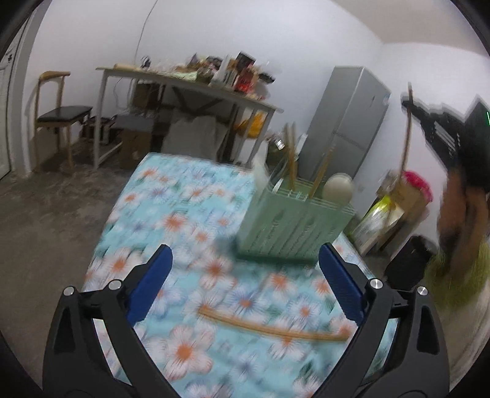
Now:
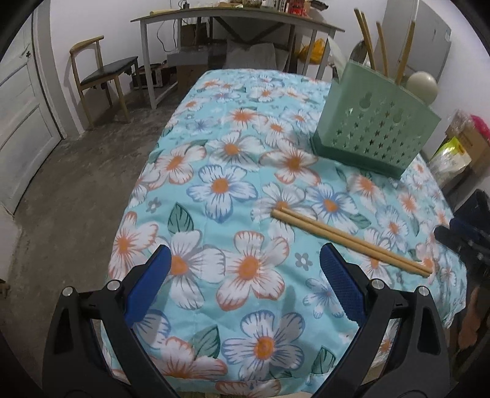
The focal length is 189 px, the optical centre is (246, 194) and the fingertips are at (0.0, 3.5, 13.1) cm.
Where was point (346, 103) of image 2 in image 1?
[261, 221]
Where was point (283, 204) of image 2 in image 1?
[206, 305]
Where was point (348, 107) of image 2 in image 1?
[262, 224]
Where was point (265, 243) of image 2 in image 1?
[195, 335]
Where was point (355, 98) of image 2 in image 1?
[268, 217]
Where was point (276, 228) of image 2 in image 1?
[202, 323]
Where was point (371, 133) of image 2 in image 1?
[284, 240]
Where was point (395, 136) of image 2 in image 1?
[307, 238]
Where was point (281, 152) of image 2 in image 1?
[204, 262]
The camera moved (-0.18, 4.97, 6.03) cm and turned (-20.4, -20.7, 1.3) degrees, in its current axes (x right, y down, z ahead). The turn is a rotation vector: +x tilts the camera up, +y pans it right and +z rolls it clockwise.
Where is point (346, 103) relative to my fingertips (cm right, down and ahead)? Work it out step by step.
Match in image 1: (261, 221)
Lens distortion: too large to triangulate
Depth ≈ 17.6 cm
Right of the camera ≈ 11.6 cm
Down from the camera ≈ -10.6 cm
From the fingertips = (right, down, depth) - fingertips = (11.6, -10.6, 17.6) - (0.0, 3.5, 13.1) = (11.6, -14.1, 4.5) cm
Would closing now pinch that exact spot? no
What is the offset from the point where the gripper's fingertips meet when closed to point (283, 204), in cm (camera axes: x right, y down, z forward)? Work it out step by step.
Match in image 1: (206, 305)
Lens distortion: too large to triangulate
Depth ≈ 18.3 cm
Right of the camera = (x - centre x) · depth / focal length = (283 - 246) · 18.3 / 189 = 3.6 cm
Down from the camera = (y - centre y) · depth / focal length = (204 - 194) · 18.3 / 189 = 1.0 cm
From the fingertips = (right, down, depth) - fingertips = (3.6, 1.0, 18.3) - (0.0, 3.5, 13.1) = (3.6, -2.5, 5.2) cm
Would closing now pinch that exact spot? no
